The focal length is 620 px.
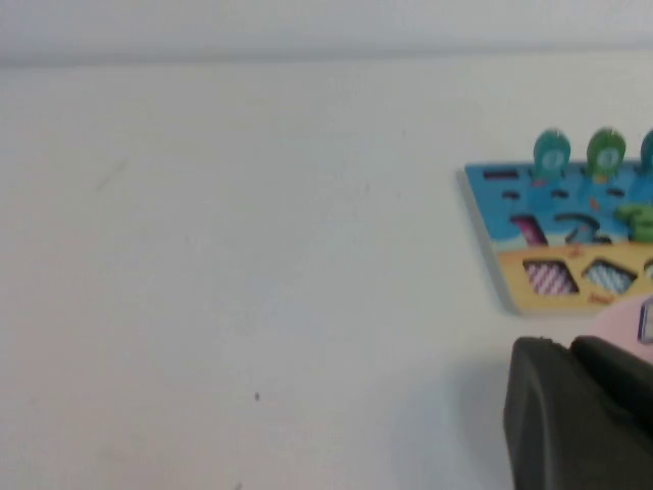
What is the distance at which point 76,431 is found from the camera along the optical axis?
282 millimetres

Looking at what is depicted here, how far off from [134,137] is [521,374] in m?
0.51

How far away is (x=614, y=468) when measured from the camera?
0.07 m

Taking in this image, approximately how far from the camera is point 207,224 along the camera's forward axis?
42.8 centimetres

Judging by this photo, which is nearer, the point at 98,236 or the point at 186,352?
the point at 186,352

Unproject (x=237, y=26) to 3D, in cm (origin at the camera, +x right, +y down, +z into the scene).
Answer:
(-10.3, -25.5, 70.7)

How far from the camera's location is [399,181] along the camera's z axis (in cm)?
47.0

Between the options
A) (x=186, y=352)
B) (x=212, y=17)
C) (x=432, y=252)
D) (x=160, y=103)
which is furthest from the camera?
(x=212, y=17)

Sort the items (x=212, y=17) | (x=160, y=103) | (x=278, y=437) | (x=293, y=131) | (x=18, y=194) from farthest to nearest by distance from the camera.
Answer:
(x=212, y=17)
(x=160, y=103)
(x=293, y=131)
(x=18, y=194)
(x=278, y=437)

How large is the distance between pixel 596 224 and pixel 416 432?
0.21 m

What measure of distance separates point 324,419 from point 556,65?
1.796ft

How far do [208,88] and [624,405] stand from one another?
625mm

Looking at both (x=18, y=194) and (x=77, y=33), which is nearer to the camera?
(x=18, y=194)

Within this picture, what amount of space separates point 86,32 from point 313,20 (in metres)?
0.26

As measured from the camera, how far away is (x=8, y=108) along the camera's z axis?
0.63 metres

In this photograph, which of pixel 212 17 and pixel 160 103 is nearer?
pixel 160 103

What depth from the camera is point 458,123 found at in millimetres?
558

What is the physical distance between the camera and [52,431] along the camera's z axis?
0.926 feet

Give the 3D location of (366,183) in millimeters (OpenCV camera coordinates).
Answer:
(29, -51, 469)

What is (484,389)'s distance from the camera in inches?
11.50

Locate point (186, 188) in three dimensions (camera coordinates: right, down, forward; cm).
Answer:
(-10.8, -4.8, 47.2)

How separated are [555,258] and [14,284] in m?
0.32

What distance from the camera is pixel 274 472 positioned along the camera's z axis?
10.17 inches
